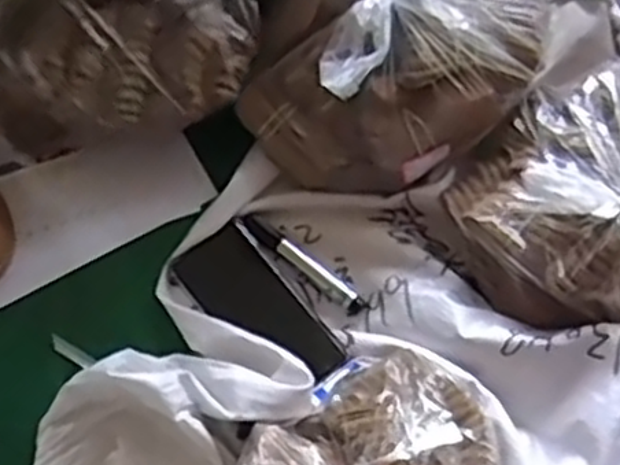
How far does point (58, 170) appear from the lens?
83.6 cm

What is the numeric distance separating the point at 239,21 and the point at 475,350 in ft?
1.158

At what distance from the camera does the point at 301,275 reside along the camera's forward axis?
0.790m

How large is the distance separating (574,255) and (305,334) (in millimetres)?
232

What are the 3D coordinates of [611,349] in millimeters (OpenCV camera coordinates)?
(240, 94, 708)

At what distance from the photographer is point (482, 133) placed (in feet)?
2.565

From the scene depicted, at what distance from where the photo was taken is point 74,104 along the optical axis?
75.8 centimetres

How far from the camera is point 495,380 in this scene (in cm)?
73.2

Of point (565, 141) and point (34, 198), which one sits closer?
point (565, 141)

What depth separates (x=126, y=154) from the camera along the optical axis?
84.0 cm

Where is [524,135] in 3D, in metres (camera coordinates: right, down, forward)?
(0.187, -0.084, 0.783)

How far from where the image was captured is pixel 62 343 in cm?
77.3

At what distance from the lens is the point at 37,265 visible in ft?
2.620

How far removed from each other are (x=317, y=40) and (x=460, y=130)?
5.76 inches

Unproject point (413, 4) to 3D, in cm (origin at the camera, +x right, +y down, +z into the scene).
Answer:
(8.3, -18.4, 73.0)

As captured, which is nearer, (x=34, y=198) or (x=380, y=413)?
(x=380, y=413)

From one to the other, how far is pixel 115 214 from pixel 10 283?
11.4cm

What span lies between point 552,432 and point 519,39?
32.4cm

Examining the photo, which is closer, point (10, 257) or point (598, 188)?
point (598, 188)

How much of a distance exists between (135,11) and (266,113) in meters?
0.142

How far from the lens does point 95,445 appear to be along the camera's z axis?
730 mm
